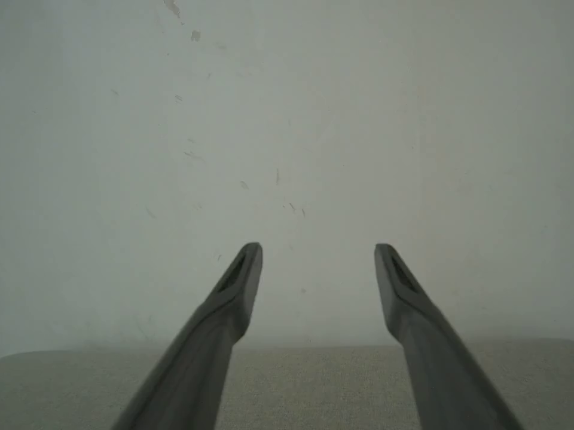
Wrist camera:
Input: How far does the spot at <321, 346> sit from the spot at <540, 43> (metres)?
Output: about 0.619 m
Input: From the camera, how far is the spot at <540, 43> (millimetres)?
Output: about 374 mm
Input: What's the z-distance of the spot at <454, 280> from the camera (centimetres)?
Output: about 48.1 cm
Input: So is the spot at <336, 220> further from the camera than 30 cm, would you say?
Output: yes
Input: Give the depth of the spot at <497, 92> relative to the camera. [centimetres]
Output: about 40.4 cm
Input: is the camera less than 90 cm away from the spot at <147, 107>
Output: yes
